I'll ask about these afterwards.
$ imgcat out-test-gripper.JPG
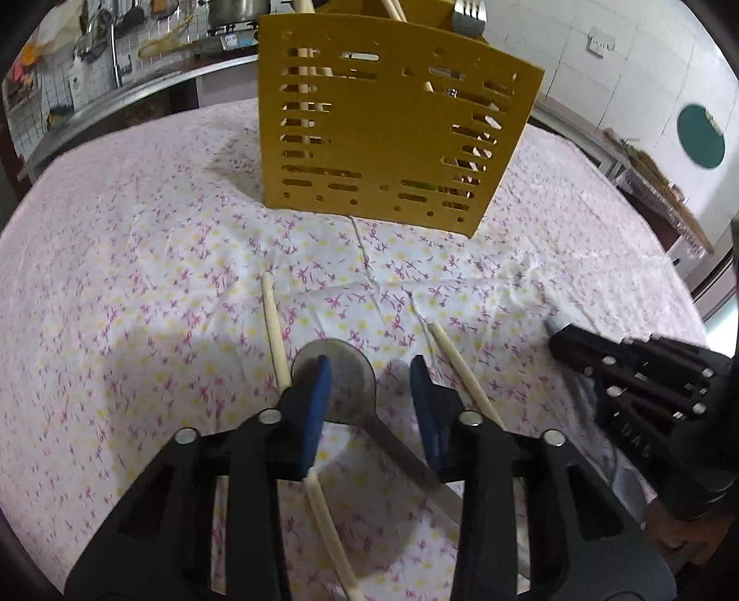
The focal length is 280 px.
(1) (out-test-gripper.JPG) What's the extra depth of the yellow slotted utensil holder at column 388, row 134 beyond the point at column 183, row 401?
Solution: Close to 37 millimetres.
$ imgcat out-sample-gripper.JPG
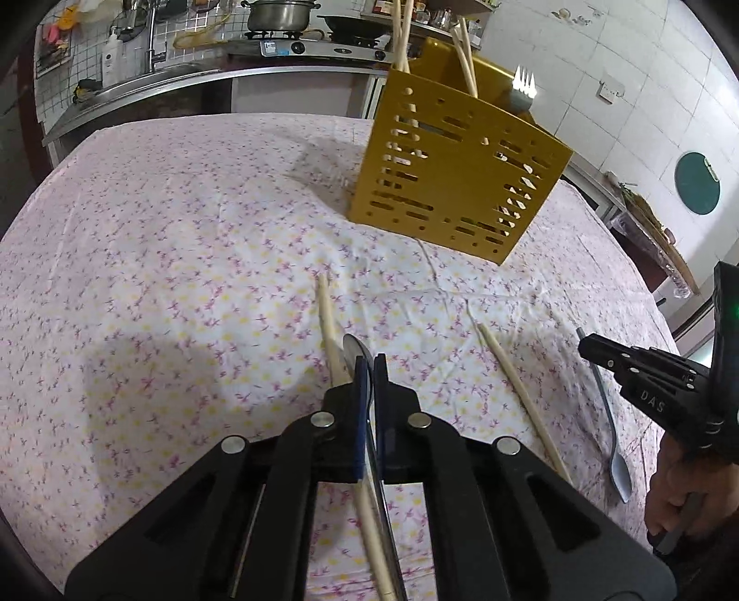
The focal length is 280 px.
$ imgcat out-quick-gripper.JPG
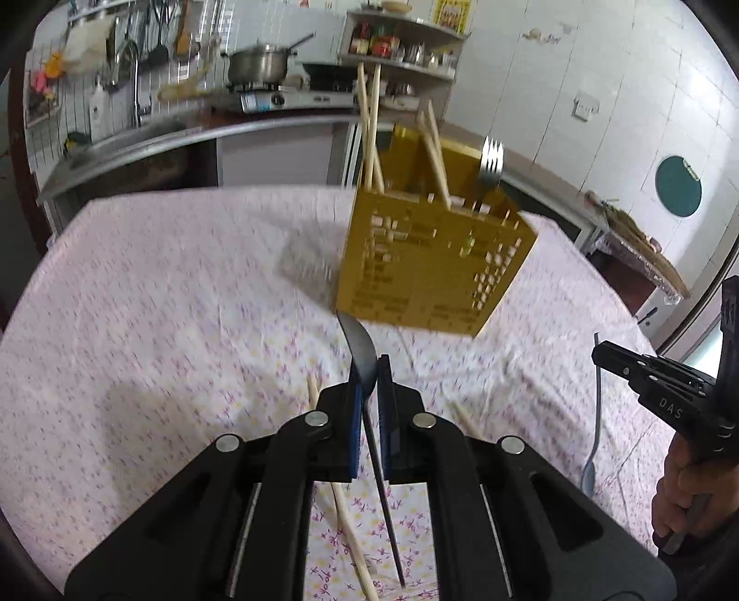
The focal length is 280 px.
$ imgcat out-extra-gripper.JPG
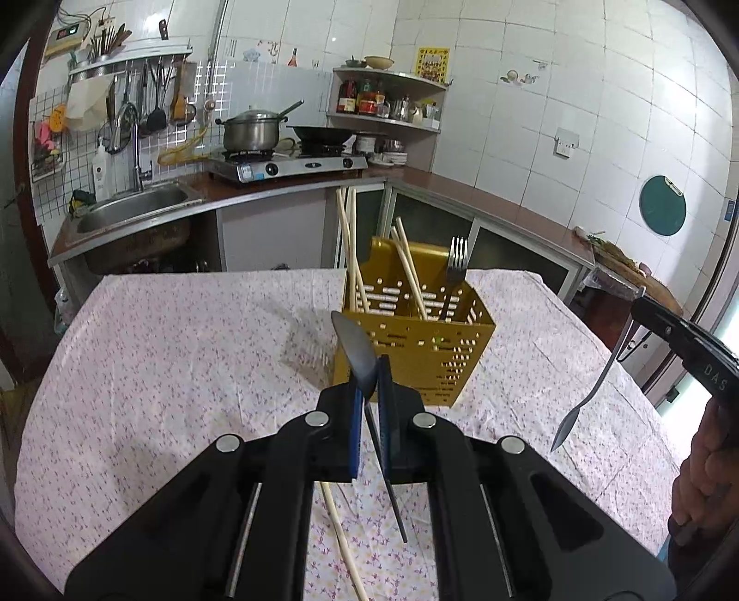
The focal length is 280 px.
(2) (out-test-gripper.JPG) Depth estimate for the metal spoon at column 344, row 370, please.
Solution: The camera is 126 millimetres from the metal spoon at column 344, row 370.
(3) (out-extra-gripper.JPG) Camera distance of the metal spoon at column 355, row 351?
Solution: It's about 113 millimetres away.
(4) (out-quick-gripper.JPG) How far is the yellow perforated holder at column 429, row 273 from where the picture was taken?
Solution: Maybe 231 millimetres.
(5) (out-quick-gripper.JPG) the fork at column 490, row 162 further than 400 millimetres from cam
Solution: Nope
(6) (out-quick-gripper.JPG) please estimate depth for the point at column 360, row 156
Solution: The camera is 1246 millimetres from the point at column 360, row 156.
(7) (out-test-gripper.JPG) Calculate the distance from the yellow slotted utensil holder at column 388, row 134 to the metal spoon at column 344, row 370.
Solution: My estimate is 126 millimetres.
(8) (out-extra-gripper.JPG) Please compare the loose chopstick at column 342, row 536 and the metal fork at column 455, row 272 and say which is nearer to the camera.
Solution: The loose chopstick, I think.
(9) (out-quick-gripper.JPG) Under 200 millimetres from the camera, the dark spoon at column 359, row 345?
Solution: Yep
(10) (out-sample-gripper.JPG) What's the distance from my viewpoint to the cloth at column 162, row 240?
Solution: It's 170 millimetres away.
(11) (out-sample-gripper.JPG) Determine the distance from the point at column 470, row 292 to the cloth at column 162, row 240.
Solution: About 244 millimetres apart.
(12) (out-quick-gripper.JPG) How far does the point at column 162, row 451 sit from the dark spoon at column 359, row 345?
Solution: 170 millimetres
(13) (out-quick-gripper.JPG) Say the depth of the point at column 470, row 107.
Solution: Roughly 1441 millimetres.
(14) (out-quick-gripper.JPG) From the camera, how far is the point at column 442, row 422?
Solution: About 77 millimetres.
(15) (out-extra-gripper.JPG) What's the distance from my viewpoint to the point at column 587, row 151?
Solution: Depth: 1102 millimetres.
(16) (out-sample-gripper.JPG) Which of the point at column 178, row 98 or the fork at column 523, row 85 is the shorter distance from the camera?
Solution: The fork at column 523, row 85 is the nearer one.
